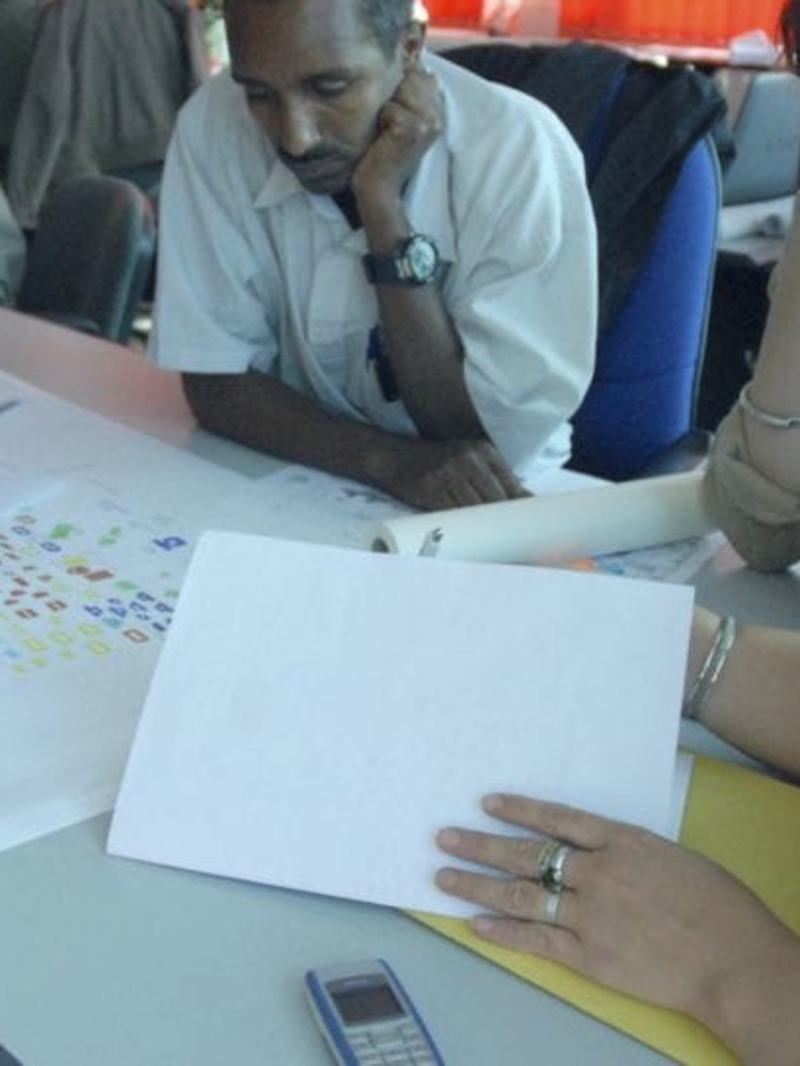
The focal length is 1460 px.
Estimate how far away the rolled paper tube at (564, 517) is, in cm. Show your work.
Edge pixels: (380, 551), (705, 498)
Actual size: about 29.2 cm
Size in the image = sqrt((705 - 380)^2 + (551 - 498)^2) = 329 px
Depth = focal length * actual size / size in the image = 1460 * 29.2 / 329 = 129.6 cm
